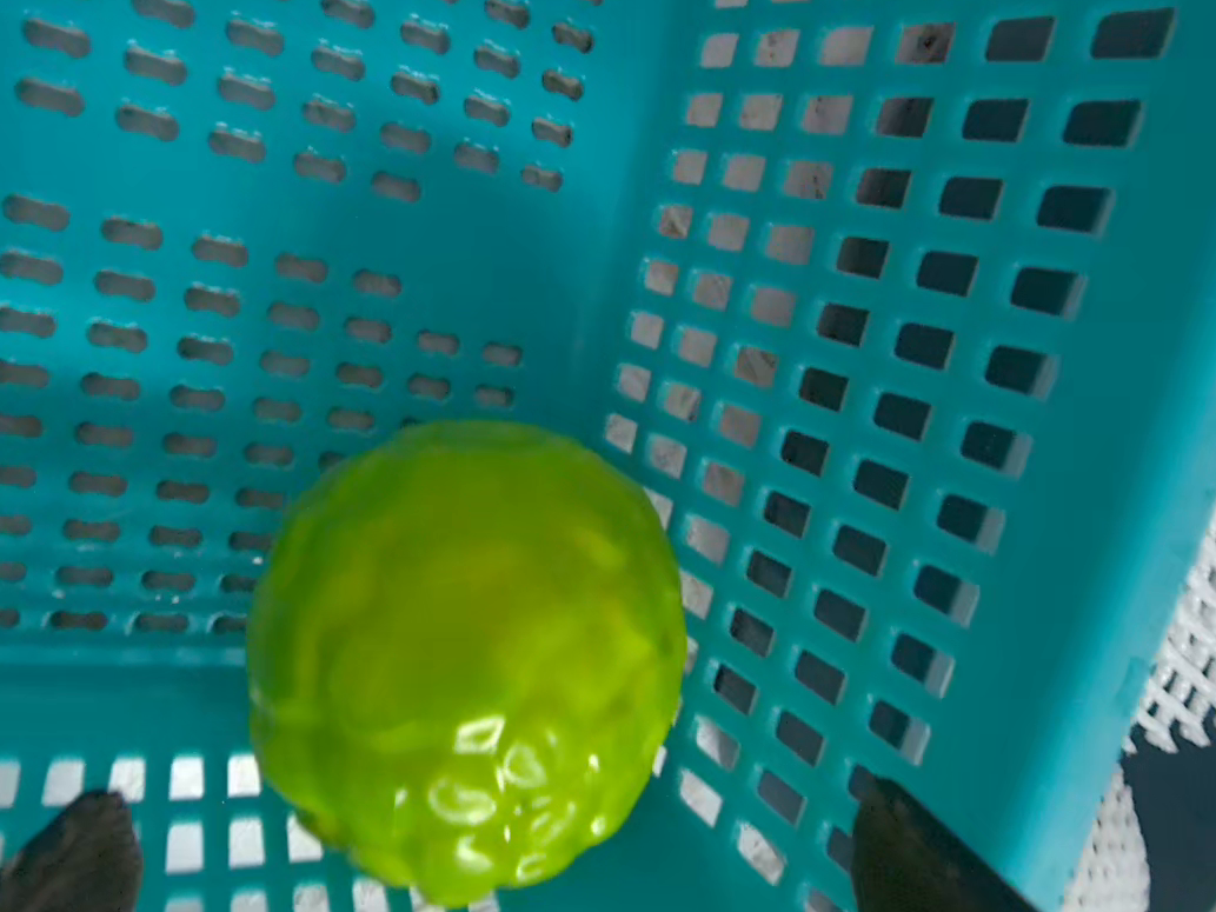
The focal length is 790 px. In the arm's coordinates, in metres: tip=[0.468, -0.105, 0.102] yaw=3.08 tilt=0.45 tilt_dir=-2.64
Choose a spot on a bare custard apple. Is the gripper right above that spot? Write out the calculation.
Bare custard apple: pixel (462, 659)
Where the gripper would land: (461, 758)
Error right in the picture ≈ 0.001 m
Error up in the picture ≈ 0.011 m
Picture right, in the arm's axes = (cos(yaw), sin(yaw)) = (cos(3.08), sin(3.08)) = (-0.998, 0.062)
Picture up, in the arm's axes = (-sin(yaw), cos(yaw)) = (-0.062, -0.998)
Move = error right * picture right + error up * picture up = 0.001 * (-0.998, 0.062) + 0.011 * (-0.062, -0.998) = (-0.002, -0.011) m
New position = tip + move = (0.468, -0.105) + (-0.002, -0.011) = (0.466, -0.116) m
Length of the move = sqrt((-0.002)^2 + (-0.011)^2) = 0.011 m
Lined up (within 0.02 m)? 0.011 < 0.02, so yes
